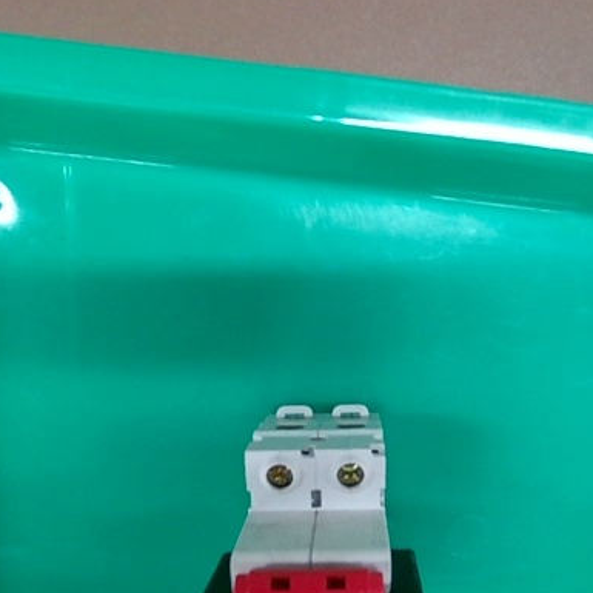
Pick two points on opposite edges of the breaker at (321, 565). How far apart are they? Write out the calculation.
True span: about 3.6 cm
Edge pixels: (231, 565), (390, 565)
Span in the image = 390 - 231 = 159 px
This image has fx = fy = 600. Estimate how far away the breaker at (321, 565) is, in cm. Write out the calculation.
Depth = focal length * true span / span in the image = 600 * 3.6 / 159 = 13.6 cm
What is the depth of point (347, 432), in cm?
17.0
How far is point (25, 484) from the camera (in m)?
0.195
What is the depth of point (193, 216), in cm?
17.8
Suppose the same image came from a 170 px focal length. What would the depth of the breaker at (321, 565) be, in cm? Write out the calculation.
Depth = focal length * true span / span in the image = 170 * 3.6 / 159 = 3.8 cm
